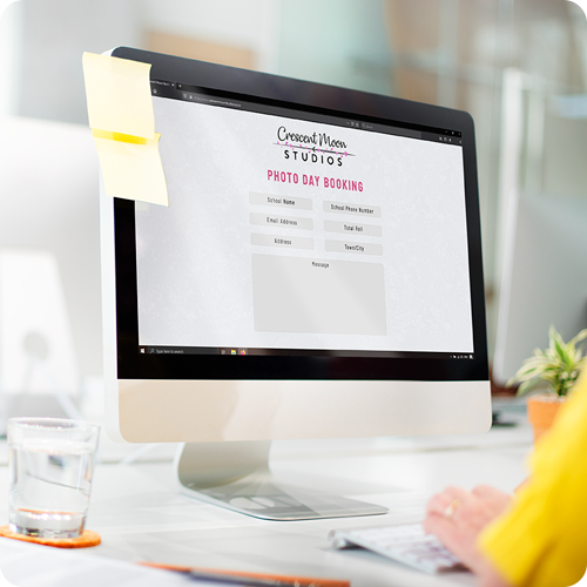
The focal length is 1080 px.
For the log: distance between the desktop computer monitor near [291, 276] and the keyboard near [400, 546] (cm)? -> About 33.7cm.
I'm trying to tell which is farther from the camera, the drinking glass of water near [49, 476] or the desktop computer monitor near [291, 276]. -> I think the desktop computer monitor.
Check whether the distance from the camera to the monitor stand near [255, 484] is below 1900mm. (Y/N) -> Y
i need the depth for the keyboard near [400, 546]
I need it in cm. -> Close to 90.0cm.
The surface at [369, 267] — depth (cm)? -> 117.3cm, roughly.
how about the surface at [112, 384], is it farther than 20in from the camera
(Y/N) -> Y
